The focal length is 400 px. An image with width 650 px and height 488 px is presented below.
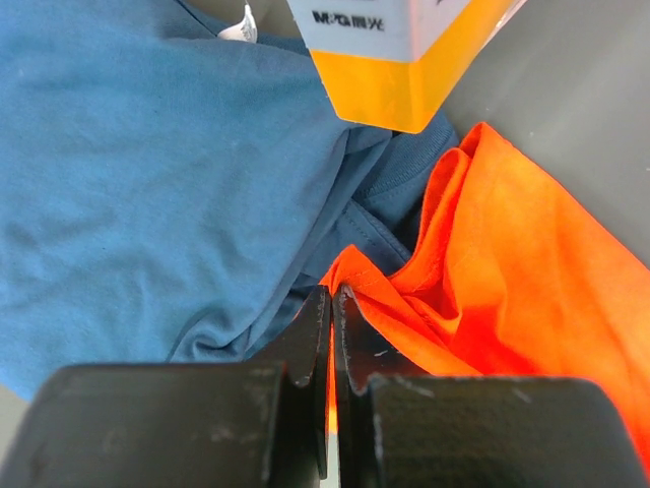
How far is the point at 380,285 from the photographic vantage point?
0.504ft

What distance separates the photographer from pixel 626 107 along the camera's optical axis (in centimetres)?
16.8

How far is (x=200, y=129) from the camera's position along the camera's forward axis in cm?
16.9

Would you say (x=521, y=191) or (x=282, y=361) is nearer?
(x=282, y=361)

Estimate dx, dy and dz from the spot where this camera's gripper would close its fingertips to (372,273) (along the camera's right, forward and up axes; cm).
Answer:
(1.5, 0.4, 0.8)

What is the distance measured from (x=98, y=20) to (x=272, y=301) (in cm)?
12.6

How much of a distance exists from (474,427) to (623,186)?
0.191m

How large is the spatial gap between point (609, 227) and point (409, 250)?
9.3cm

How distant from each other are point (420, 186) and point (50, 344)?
19.0 centimetres

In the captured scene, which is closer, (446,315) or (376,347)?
(376,347)

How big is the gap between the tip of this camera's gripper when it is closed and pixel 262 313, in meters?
0.046

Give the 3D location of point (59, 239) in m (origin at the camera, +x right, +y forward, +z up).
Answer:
(-0.130, 0.188, 0.003)

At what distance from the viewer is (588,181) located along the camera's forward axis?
17.6cm

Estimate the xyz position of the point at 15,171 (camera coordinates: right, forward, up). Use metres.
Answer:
(-0.151, 0.188, 0.035)

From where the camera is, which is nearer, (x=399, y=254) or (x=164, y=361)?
(x=399, y=254)

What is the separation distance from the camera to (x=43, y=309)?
7.43 inches

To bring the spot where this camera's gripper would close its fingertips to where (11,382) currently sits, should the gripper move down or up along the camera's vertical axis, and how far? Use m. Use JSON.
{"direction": "down", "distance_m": 0.049}

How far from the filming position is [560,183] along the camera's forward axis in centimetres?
17.7

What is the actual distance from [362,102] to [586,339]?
0.531 feet

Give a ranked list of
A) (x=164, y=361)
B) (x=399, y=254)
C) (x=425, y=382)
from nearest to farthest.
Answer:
(x=425, y=382)
(x=399, y=254)
(x=164, y=361)

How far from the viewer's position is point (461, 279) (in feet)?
0.540

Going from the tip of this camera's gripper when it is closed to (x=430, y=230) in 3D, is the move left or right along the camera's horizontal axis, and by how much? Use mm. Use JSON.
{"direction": "right", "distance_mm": 38}

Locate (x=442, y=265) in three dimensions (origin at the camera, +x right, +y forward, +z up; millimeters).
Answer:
(46, 162, -9)

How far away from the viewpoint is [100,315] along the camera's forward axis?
188 millimetres

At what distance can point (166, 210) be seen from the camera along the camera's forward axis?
0.589ft

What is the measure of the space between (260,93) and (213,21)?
0.181 ft

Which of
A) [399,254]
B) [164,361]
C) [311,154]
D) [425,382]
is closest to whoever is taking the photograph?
[425,382]
